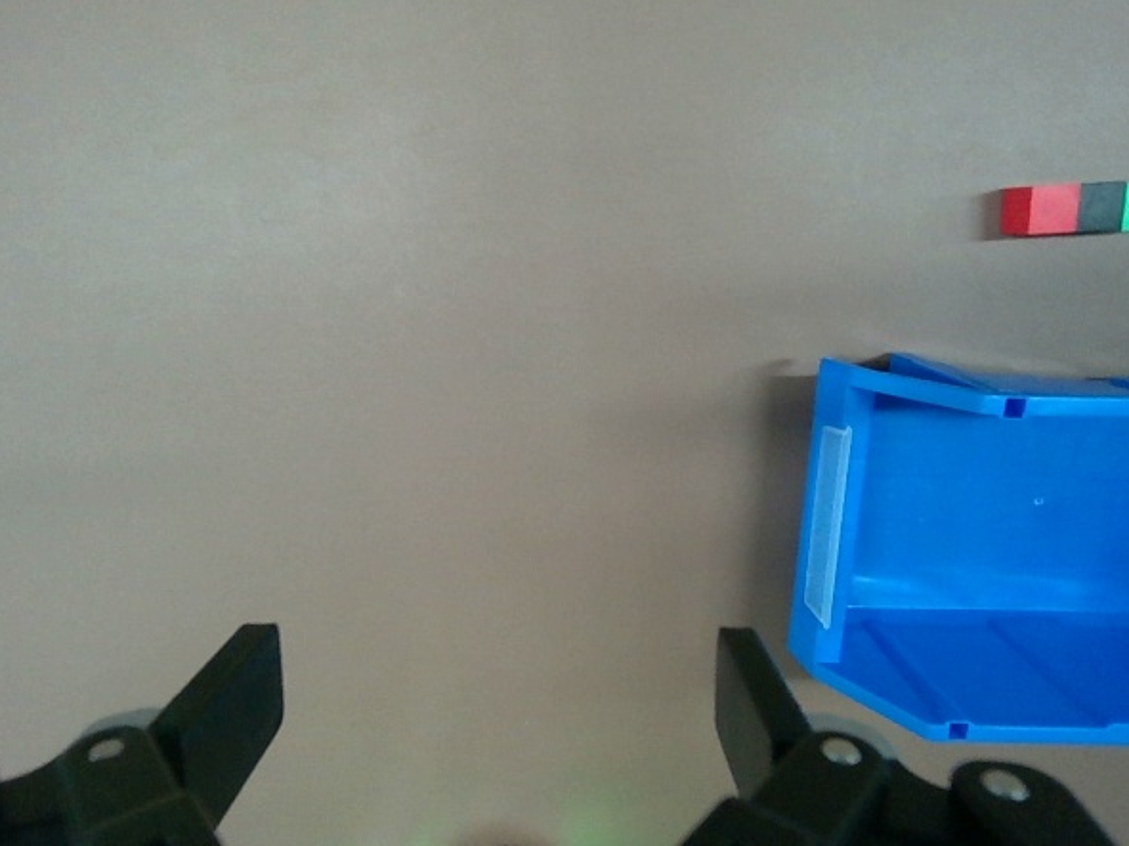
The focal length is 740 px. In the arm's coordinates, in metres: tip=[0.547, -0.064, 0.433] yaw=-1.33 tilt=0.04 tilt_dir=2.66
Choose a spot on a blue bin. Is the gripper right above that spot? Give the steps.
Blue bin: at (847, 503)
Spot straight below the gripper: (550, 406)
Error right in the picture ≈ 0.218 m
Error up in the picture ≈ -0.067 m
Picture right, in the arm's axes = (cos(yaw), sin(yaw)) = (cos(-1.33), sin(-1.33)) = (0.238, -0.971)
Picture up, in the arm's axes = (-sin(yaw), cos(yaw)) = (0.971, 0.238)
Move = error right × picture right + error up × picture up = 0.218 × (0.238, -0.971) + (-0.067) × (0.971, 0.238) = (-0.013, -0.228) m
Goal = tip + move = (0.547, -0.064) + (-0.013, -0.228) = (0.534, -0.292) m
Distance to move = √((-0.013)² + (-0.228)²) = 0.228 m
Lined up (within 0.02 m)? 0.228 ≥ 0.02, so no
